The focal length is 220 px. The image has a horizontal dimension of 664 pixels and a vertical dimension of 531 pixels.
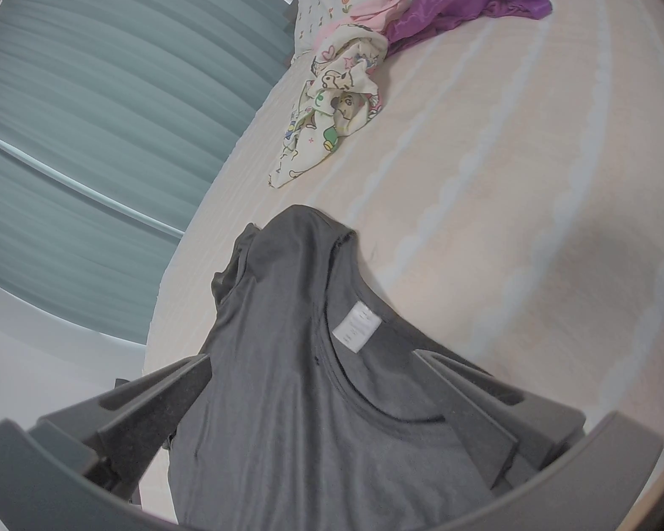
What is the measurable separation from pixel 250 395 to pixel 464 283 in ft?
0.781

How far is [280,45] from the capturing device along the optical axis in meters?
0.998

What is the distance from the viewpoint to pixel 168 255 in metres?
1.478

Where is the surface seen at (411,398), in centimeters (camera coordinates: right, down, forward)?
(5.1, 8.2, 12.4)

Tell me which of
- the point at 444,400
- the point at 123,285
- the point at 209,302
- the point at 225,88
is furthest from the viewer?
the point at 123,285

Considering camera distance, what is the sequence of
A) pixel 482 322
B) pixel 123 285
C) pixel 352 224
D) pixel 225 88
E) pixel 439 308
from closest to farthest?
pixel 482 322
pixel 439 308
pixel 352 224
pixel 225 88
pixel 123 285

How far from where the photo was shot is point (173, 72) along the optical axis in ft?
2.618

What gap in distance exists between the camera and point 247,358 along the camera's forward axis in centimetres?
24.7

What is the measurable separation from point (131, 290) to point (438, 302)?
90.58 inches

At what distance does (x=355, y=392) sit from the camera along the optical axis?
148mm

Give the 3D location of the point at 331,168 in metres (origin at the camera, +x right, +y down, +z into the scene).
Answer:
(0.001, -0.125, 0.270)

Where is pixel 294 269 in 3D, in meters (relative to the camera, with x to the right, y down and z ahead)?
(-0.039, 0.004, 0.232)

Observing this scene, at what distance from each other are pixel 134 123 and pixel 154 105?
0.563 ft

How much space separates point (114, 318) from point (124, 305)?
0.794 ft

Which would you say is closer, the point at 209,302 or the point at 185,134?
the point at 209,302

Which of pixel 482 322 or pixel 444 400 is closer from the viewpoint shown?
pixel 444 400

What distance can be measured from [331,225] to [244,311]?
0.554ft

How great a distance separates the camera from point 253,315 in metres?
0.268

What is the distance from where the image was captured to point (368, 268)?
7.21 inches

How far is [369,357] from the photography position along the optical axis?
0.151 m

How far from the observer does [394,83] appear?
24.2cm

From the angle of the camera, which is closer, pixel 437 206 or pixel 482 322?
pixel 482 322

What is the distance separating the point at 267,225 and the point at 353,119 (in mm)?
182
